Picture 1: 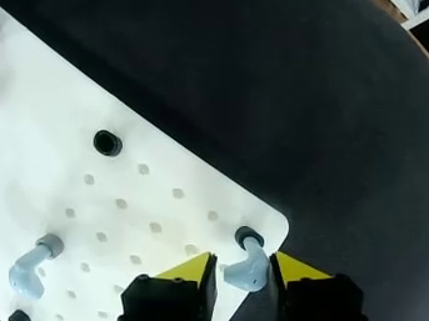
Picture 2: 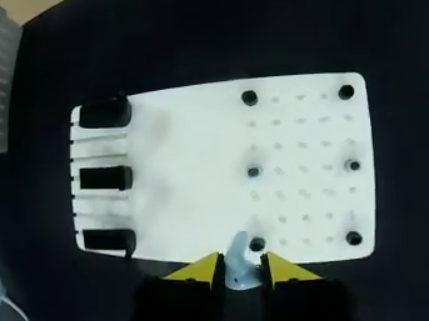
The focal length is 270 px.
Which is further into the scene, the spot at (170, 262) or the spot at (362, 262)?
The spot at (170, 262).
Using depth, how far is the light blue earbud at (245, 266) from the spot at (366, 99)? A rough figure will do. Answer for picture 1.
Around 133 mm.
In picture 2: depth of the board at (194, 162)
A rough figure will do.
Around 225 mm.
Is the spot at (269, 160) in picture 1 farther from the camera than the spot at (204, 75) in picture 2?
No.
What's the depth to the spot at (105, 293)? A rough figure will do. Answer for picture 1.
Around 115 mm.
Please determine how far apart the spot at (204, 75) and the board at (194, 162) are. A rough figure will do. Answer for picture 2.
Around 79 mm.
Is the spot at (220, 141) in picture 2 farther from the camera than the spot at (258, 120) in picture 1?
Yes.
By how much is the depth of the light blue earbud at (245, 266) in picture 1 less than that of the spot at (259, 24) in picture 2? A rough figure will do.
124 mm.
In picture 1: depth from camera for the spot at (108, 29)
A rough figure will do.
Around 126 mm.
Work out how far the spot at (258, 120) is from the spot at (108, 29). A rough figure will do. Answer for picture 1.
Around 99 mm.
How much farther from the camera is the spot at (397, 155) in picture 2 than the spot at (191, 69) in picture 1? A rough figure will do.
52 mm.
